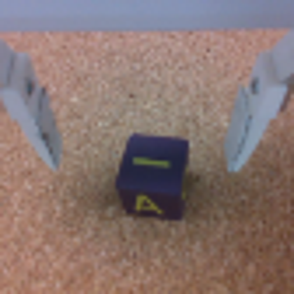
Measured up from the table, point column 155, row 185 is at 1.4 inches.
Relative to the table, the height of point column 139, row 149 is 1.4 inches.
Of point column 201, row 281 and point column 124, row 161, point column 124, row 161 is higher.
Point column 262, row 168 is 0.0 inches above the table.
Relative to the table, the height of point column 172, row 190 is 1.3 inches.
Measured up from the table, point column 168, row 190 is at 1.3 inches.
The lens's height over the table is 7.7 inches.
